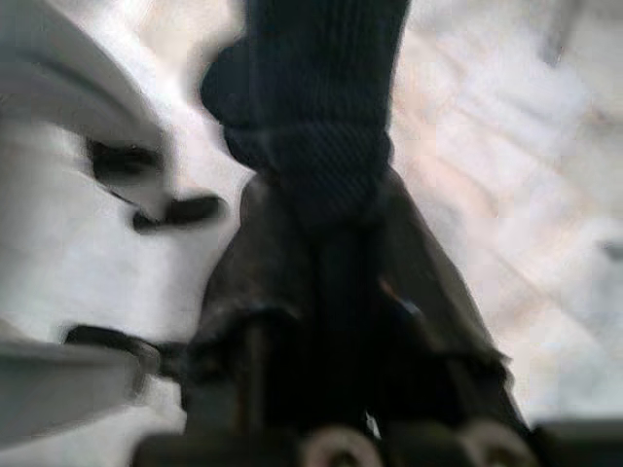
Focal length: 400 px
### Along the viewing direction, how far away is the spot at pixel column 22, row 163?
84.6 centimeters

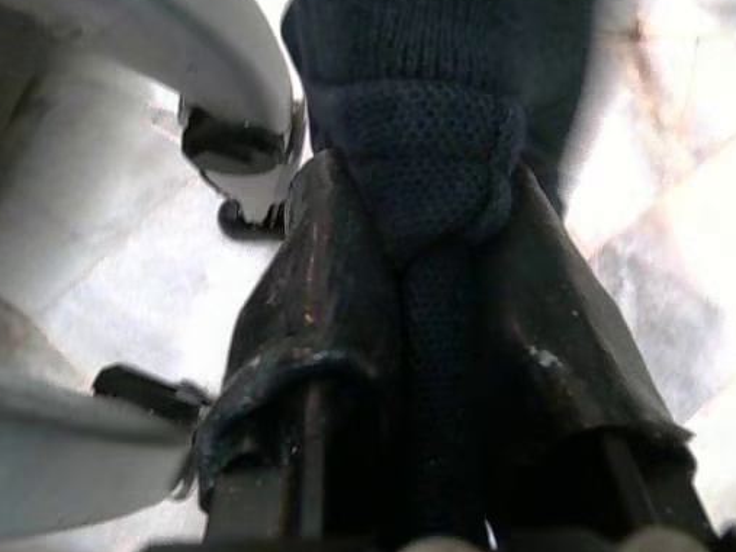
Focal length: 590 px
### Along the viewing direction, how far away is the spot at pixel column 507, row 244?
6.4 centimeters

